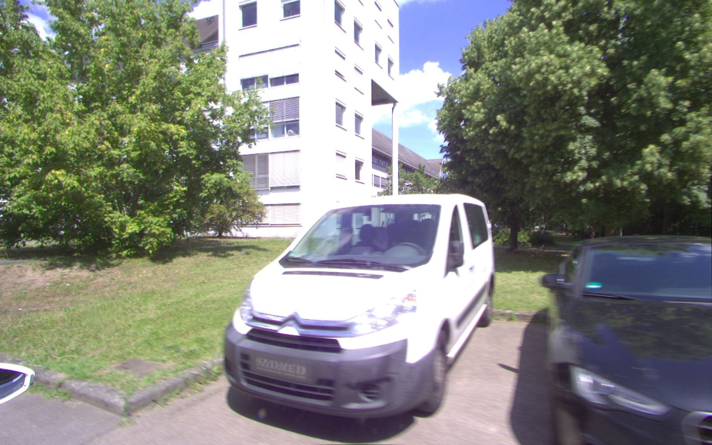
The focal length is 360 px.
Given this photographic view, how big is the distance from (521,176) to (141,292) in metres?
12.6

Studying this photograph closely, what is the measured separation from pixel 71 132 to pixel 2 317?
3705 mm

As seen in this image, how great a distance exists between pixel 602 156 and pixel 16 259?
1472cm

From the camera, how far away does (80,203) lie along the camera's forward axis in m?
8.89

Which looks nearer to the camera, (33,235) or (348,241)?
(348,241)

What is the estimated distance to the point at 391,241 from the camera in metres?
4.69

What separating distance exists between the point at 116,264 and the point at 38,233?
405 centimetres

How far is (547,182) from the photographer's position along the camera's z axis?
10.6 meters

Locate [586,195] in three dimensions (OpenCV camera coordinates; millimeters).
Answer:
(6503, -913, 10289)

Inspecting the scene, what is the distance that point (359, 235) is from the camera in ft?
15.9

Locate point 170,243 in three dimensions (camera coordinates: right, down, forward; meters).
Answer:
(-4.80, 0.34, 9.39)

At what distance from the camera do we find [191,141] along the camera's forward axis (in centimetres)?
936

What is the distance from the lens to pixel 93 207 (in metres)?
8.42

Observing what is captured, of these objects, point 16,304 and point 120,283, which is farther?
point 120,283

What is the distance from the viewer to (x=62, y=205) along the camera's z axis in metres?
8.63

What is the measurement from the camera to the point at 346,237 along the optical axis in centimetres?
500

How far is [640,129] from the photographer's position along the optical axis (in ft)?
29.3

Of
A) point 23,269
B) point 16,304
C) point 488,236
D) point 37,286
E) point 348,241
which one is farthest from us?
point 23,269

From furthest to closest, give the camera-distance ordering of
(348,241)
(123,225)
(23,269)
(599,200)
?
(599,200), (123,225), (23,269), (348,241)

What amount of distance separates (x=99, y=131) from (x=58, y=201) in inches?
76.4

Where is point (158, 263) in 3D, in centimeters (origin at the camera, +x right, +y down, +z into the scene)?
(-491, 80, 905)

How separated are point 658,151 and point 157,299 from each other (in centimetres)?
1099

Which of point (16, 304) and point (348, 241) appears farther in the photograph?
point (16, 304)
